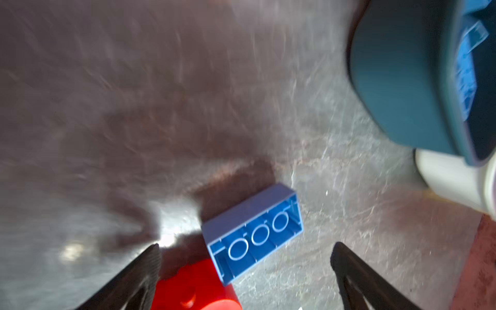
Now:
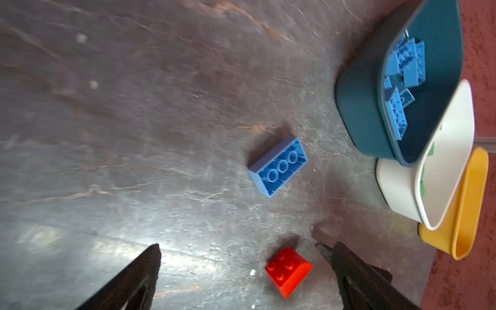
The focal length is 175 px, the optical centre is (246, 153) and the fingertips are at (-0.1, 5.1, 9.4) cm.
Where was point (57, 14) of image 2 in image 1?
out of view
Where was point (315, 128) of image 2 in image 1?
[320, 135]
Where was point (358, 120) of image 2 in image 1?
[392, 107]
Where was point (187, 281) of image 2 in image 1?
out of view
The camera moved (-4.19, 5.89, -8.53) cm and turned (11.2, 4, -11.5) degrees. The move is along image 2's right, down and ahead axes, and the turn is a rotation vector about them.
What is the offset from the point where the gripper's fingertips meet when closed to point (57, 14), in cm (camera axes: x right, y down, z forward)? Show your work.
Match in image 1: out of view, so can't triangulate
Depth ≈ 11.6 cm
Right of the camera ≈ -12.6 cm
Down from the camera ≈ -8.7 cm
From the fingertips = (right, down, depth) − fingertips = (-12.6, -8.7, 11.6) − (-0.1, 5.1, 9.4) = (-12.5, -13.8, 2.2) cm
If I closed now, would that point be between the fingertips? no
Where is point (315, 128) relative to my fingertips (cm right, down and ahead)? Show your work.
Match in image 1: (320, 135)
Lens distortion: small
Without the rotation = (320, 135) rotated by (-11.2, -4, 11.5) degrees = (305, 183)
Parallax in y = 183 − 128 = 55 px
Pixels from centre = 183 − 153 = 30 px
Depth = (focal length × move down − pixels from centre × move ahead) ÷ parallax = (175 × 5.89 − 30 × (-8.53)) ÷ 55 = (1030.75 − (-255.9)) ÷ 55 = 1286.65 ÷ 55 = 23.4 cm
Right of the camera ≈ 9.3 cm
Down from the camera ≈ -3.2 cm
From the fingertips = (right, down, depth) − fingertips = (9.3, -3.2, 23.4) − (-0.1, 5.1, 9.4) = (9.4, -8.3, 14.0) cm
If I closed now, would that point be between the fingertips? no
